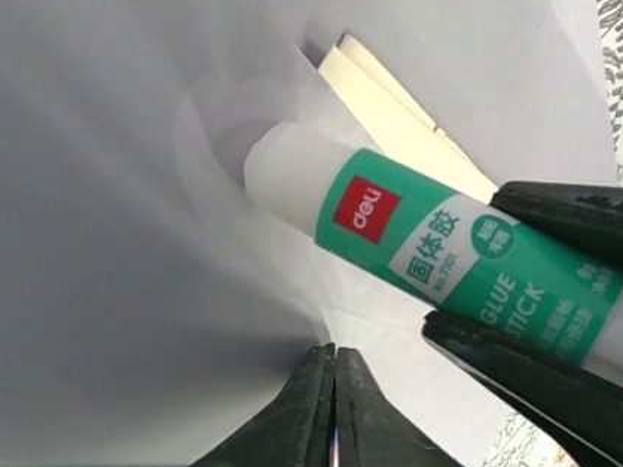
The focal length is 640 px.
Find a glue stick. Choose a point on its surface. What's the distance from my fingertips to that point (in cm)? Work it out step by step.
Where the fingertips would meet: pixel (335, 358), depth ≈ 14.9 cm
Glue stick: pixel (440, 244), depth ≈ 9.9 cm
Forward = object depth − fingertip depth = 9.9 − 14.9 = -5.0 cm
Right of the fingertips ≈ 1.7 cm
Down from the fingertips ≈ -2.4 cm
Straight-line distance = √(forward² + right² + down²) = √((-5.0)² + 1.7² + (-2.4)²) = 5.8 cm
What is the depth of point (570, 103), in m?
0.193
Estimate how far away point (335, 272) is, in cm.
14.8
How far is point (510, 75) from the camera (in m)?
0.168
